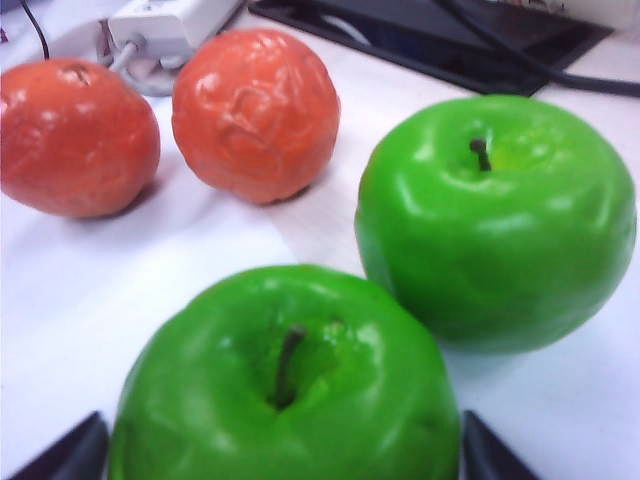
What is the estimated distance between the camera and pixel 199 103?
182 millimetres

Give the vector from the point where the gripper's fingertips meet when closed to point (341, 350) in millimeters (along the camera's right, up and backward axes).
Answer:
(12, 15, 4)

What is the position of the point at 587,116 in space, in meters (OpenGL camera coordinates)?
(0.134, 0.063, -0.234)

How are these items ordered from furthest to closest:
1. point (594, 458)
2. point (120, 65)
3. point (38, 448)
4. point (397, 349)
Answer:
1. point (120, 65)
2. point (38, 448)
3. point (594, 458)
4. point (397, 349)

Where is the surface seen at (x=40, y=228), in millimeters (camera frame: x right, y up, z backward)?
(-152, 5, -244)

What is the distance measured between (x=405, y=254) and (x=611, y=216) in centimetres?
5.1

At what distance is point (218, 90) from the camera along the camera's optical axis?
17.9cm

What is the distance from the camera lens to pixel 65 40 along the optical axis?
0.331 meters

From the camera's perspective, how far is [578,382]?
14.6 cm

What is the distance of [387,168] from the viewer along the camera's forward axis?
0.128 metres

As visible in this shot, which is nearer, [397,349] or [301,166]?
[397,349]

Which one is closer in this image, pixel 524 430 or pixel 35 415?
pixel 524 430

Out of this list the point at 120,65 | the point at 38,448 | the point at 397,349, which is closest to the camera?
the point at 397,349

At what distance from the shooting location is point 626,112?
0.232m

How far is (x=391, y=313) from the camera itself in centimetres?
10.1

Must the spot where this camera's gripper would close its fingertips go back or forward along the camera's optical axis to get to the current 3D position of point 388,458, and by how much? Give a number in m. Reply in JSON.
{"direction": "back", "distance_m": 0.018}

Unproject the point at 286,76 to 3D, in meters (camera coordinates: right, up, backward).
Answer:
(-0.016, 0.065, -0.182)

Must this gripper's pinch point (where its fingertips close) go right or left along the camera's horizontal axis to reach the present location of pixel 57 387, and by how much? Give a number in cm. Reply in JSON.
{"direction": "left", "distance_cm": 9.5}

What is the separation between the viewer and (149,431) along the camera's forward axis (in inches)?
3.30

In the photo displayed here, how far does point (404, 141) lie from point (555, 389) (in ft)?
0.305

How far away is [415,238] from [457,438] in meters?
0.048

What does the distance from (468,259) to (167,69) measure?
30.9cm

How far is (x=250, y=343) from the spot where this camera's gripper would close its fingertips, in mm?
16

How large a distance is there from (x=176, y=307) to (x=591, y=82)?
24.1cm

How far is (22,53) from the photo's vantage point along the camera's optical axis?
329 millimetres

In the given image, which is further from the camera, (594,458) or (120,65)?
(120,65)
